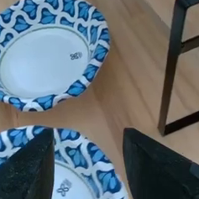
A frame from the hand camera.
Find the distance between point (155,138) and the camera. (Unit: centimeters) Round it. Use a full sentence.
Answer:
The depth of point (155,138) is 31cm.
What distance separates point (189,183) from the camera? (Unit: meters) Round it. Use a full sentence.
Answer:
Point (189,183) has a depth from the camera of 0.07m.
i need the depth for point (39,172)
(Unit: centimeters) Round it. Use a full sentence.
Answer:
Along the camera's viewing axis, point (39,172) is 7cm out.
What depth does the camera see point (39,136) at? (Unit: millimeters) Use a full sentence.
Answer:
From the viewpoint of this photo, point (39,136) is 95mm away.
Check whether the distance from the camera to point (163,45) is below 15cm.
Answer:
Nope.
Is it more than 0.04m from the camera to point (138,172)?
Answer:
Yep.
